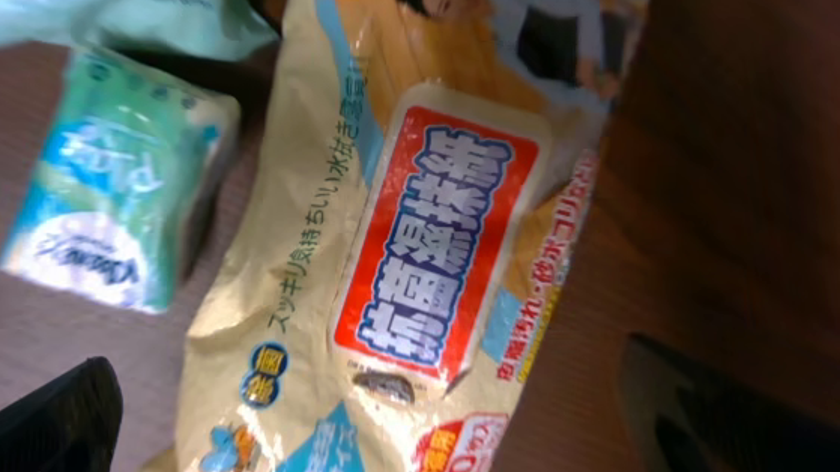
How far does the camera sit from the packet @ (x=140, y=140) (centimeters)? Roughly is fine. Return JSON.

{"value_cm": 14}

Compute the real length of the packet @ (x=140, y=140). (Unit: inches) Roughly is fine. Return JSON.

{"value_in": 3}

